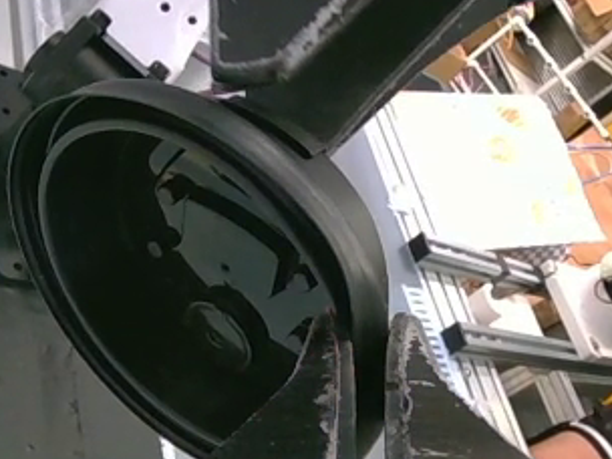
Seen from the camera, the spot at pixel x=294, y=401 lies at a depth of 3.9 inches.
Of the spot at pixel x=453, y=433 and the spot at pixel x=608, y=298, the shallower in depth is the spot at pixel x=453, y=433.
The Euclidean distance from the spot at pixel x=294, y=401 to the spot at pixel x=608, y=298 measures 40.1 inches.
